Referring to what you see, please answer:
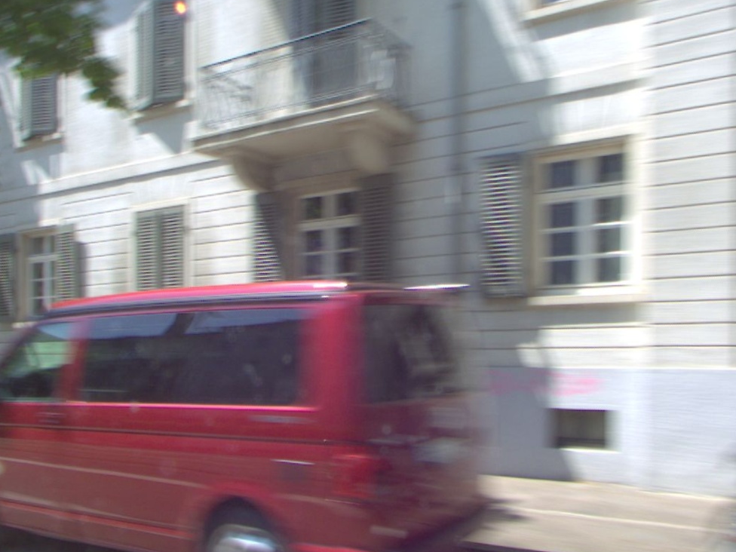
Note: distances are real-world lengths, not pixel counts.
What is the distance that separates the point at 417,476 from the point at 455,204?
222 inches

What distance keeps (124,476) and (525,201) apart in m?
5.90

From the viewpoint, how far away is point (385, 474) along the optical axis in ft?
13.0

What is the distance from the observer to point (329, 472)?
12.9 feet

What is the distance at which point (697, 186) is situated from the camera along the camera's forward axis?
788 centimetres

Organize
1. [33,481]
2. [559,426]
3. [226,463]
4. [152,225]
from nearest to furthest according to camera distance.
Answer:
[226,463] → [33,481] → [559,426] → [152,225]

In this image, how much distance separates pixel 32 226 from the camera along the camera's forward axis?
1429 centimetres

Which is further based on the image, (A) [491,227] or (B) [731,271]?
(A) [491,227]

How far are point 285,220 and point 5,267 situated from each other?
6.88 meters

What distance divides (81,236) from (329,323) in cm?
1061

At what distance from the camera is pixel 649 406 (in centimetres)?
786

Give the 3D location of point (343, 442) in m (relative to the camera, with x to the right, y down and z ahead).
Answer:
(-0.13, 0.86, 3.93)

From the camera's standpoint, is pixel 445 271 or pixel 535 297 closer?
pixel 535 297

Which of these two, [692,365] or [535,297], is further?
[535,297]

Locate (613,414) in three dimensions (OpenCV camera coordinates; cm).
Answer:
(282, 152, 840)

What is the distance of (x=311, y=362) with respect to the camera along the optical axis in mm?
4089

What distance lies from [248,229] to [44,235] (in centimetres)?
527

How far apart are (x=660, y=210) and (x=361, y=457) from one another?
17.7 ft

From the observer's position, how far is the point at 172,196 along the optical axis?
12.3 meters

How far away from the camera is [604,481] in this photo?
8265mm

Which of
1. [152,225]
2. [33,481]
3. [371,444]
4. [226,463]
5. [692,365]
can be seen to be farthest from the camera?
[152,225]

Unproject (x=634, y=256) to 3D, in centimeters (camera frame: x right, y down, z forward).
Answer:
(300, -20, 844)

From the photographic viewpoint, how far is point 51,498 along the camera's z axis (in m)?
5.19
